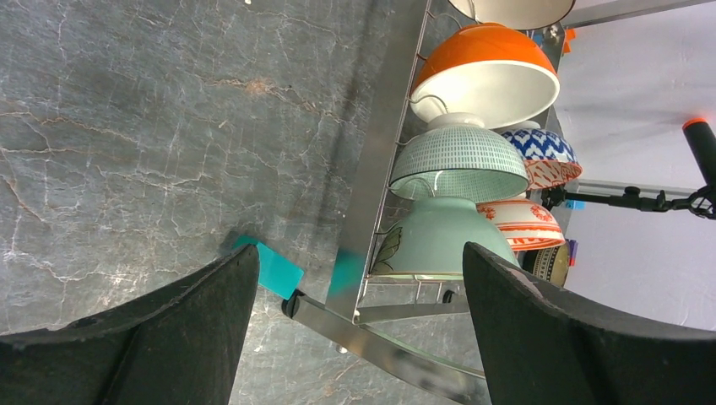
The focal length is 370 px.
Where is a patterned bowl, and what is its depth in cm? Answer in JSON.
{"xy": [553, 166], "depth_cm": 35.1}
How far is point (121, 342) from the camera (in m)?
0.06
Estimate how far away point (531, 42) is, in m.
0.27
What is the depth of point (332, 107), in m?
0.31
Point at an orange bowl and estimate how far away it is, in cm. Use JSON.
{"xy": [473, 84], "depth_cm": 31.9}
